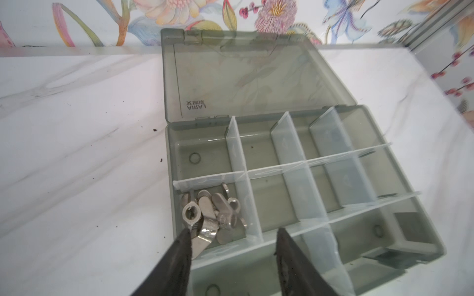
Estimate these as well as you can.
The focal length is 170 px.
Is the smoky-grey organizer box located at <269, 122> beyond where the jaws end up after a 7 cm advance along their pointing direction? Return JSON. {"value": true}
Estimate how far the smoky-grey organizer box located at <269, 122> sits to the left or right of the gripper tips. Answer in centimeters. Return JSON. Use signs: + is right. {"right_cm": 5.1}
